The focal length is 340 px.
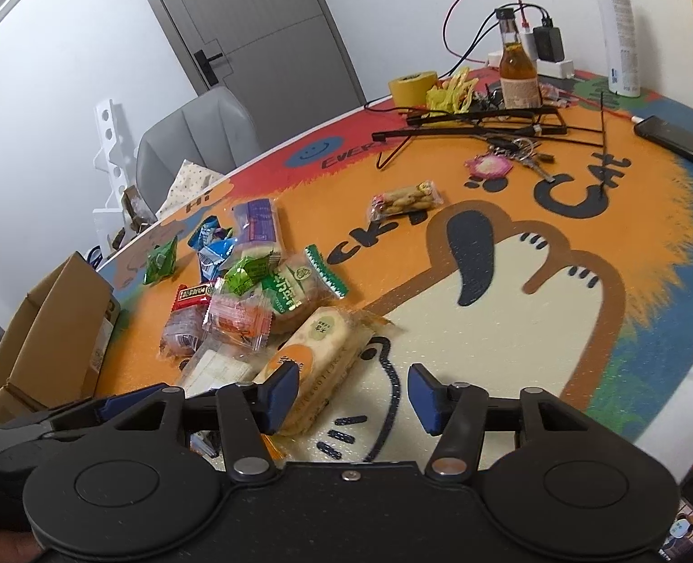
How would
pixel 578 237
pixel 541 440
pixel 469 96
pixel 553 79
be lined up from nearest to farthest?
pixel 541 440 < pixel 578 237 < pixel 469 96 < pixel 553 79

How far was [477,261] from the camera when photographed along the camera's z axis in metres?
0.216

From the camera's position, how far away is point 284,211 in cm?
37.2

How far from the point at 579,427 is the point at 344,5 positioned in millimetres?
1880

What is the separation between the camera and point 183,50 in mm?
1379

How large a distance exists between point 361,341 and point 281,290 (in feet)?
0.246

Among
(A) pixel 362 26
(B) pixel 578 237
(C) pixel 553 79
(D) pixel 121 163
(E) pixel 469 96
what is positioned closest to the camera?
(B) pixel 578 237

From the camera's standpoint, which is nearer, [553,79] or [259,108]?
[553,79]

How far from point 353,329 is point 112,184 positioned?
2.021 metres

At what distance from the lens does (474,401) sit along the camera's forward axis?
3.32 inches

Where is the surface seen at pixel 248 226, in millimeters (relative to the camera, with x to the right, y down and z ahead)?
(-90, -50, 298)

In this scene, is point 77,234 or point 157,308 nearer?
point 157,308

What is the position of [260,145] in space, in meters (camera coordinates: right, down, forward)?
(-0.265, -0.419, 0.957)

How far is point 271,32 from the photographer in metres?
1.486

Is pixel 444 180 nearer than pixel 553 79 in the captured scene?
Yes

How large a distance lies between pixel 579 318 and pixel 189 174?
44.56 inches

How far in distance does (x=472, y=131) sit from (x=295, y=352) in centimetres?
30.6

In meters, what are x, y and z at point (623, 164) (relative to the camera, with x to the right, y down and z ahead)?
(0.264, -0.114, 0.227)

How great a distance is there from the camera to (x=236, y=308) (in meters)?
0.205

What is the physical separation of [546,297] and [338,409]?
0.139 m

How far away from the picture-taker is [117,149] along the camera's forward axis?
4.833 ft

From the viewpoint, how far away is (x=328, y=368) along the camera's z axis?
0.176m

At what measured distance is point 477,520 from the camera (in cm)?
4.1
